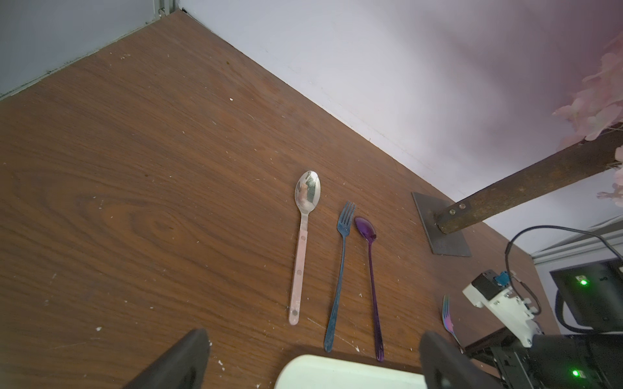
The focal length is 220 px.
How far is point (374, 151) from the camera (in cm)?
57.7
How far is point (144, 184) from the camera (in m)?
0.263
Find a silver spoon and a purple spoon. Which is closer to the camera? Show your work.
Silver spoon: pixel (308, 185), depth ≈ 35.3 cm
Purple spoon: pixel (364, 226), depth ≈ 39.2 cm
Compare the depths: 35.3 < 39.2
Answer: silver spoon
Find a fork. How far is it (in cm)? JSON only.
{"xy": [345, 222], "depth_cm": 38.5}
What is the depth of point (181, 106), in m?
0.344
